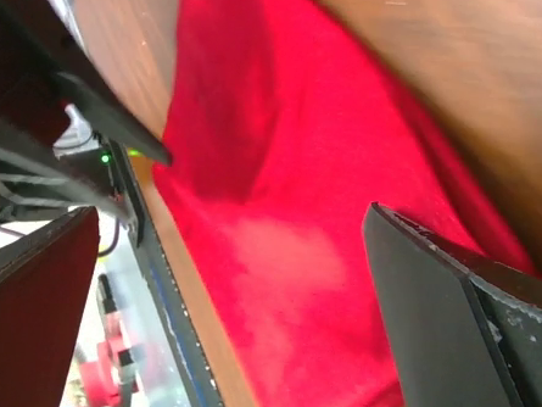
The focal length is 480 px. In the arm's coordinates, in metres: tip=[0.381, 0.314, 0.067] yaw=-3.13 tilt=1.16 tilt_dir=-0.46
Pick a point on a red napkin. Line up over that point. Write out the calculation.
Red napkin: pixel (291, 132)
Going straight down, the gripper lands at: (353, 180)
Offset right in the image ≈ -0.041 m
Offset up in the image ≈ 0.002 m
Image right, in the arm's axes = (cos(yaw), sin(yaw)) = (cos(-3.13), sin(-3.13)) = (-1.000, -0.012)
Image up, in the arm's axes = (-sin(yaw), cos(yaw)) = (0.012, -1.000)
Move = offset right × image right + offset up × image up = -0.041 × (-1.000, -0.012) + 0.002 × (0.012, -1.000) = (0.041, -0.002) m
Target = tip + move = (0.381, 0.314) + (0.041, -0.002) = (0.422, 0.312) m
Distance to move = √(0.041² + (-0.002)²) = 0.041 m
Lined up before the move (within 0.02 m)? 0.041 ≥ 0.02, so no
